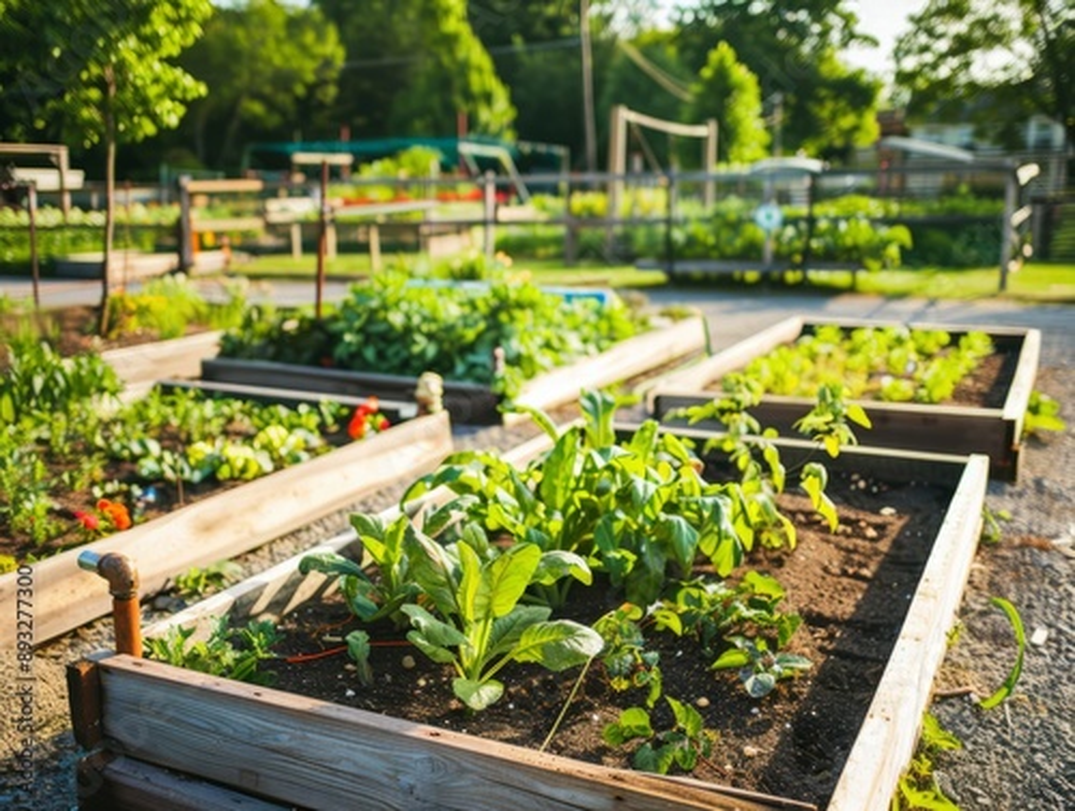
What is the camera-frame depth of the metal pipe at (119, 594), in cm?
257.0
